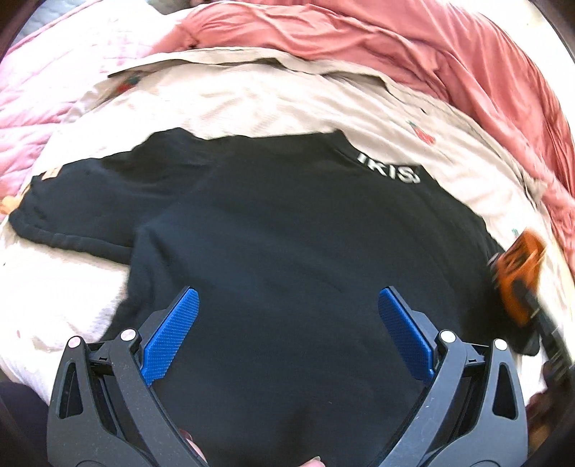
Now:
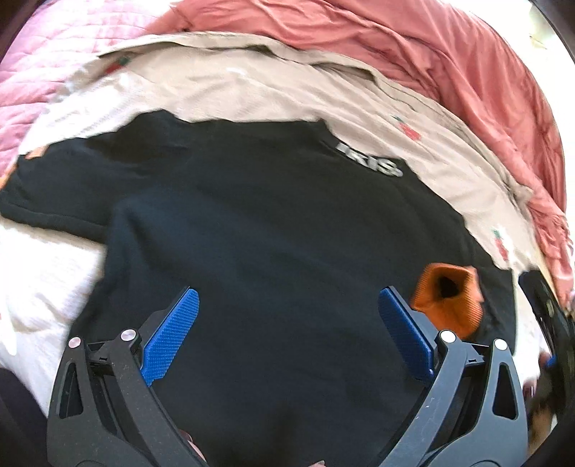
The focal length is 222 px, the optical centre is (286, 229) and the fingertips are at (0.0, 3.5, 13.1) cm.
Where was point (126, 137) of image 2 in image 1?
[142, 156]
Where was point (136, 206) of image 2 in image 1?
[157, 226]
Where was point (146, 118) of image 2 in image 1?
[161, 136]
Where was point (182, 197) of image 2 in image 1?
[203, 216]
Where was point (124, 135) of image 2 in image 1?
[140, 154]
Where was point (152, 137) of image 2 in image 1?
[168, 155]
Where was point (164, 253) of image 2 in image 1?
[188, 273]
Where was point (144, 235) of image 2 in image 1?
[166, 256]
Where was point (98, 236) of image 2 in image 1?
[121, 258]
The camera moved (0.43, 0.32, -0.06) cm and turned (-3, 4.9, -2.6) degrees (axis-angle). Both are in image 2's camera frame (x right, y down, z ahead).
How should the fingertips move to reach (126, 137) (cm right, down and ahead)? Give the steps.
Same point in image 1: (142, 156)
Lens distortion: too large to triangulate
Depth ≈ 17.8 cm
Right of the camera ≈ -17.3 cm
Down from the camera ≈ -9.9 cm
Offset = (right, down, depth) - fingertips = (-17.3, -9.9, 17.8) - (0.0, 3.5, 13.1) = (-17.3, -13.4, 4.7) cm
Would the fingertips close on that exact spot? no
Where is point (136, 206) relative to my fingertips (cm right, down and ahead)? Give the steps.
Same point in image 1: (157, 226)
Lens distortion: too large to triangulate
Depth ≈ 14.8 cm
Right of the camera ≈ -12.1 cm
Down from the camera ≈ -1.8 cm
Offset = (right, down, depth) - fingertips = (-12.1, -1.8, 14.8) - (0.0, 3.5, 13.1) = (-12.1, -5.3, 1.7) cm
Would the fingertips close on that exact spot? no
